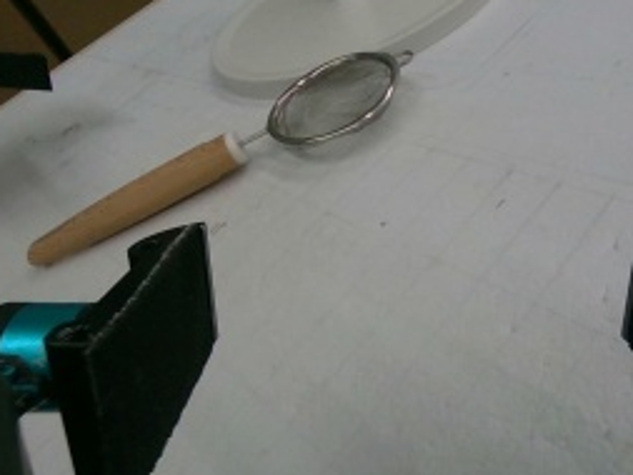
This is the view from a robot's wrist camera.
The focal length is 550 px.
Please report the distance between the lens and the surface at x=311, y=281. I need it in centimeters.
approximately 20.0 centimeters
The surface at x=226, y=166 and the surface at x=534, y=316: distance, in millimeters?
approximately 167 millimeters
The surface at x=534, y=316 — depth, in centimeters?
approximately 14.9 centimeters
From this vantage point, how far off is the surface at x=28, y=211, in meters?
approximately 0.353 meters
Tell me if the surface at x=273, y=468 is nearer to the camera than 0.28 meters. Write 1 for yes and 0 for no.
1
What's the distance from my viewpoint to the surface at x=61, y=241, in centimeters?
approximately 28.3 centimeters
